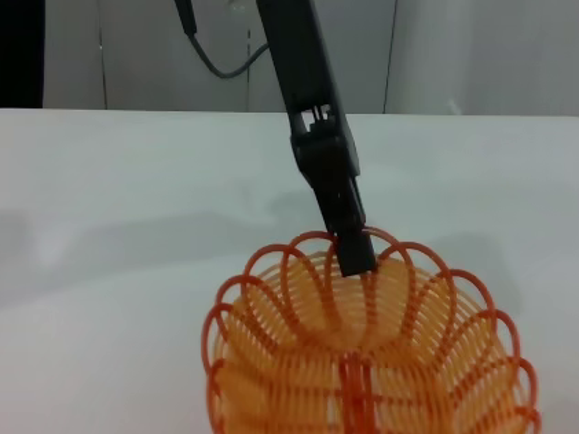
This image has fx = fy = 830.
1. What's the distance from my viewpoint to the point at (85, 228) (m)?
0.596 meters.
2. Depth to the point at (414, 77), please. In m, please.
1.772 meters.
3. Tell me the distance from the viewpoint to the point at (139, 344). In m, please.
0.491 meters.
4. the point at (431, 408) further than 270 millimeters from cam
Yep.
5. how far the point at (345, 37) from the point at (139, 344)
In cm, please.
157.8 centimeters.
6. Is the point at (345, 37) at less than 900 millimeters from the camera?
Nope.
